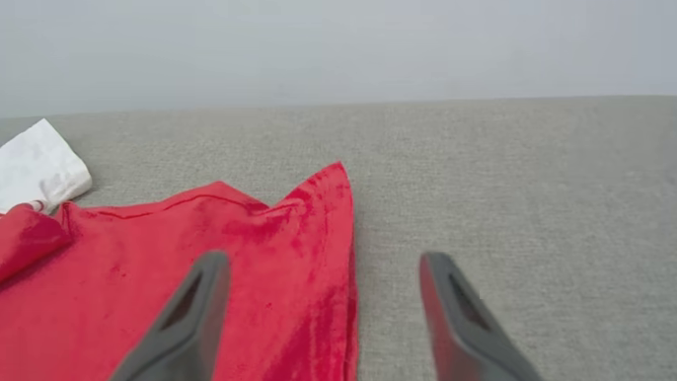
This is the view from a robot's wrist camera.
real distance the spot at (x=670, y=163) to the spot at (x=462, y=345) = 0.32 meters
the spot at (x=261, y=8) distance from viewpoint = 0.56 meters
point-to-point distance the spot at (x=604, y=157)–the spot at (x=372, y=352) = 0.23 meters
depth order the spot at (x=604, y=157) vs the spot at (x=526, y=331) - farther = The spot at (x=604, y=157)
the spot at (x=378, y=352) distance from the spot at (x=526, y=331) = 0.07 meters
the spot at (x=372, y=352) vs the spot at (x=670, y=163) nearer camera = The spot at (x=372, y=352)
farthest of the spot at (x=462, y=345) and the spot at (x=378, y=352) = The spot at (x=378, y=352)
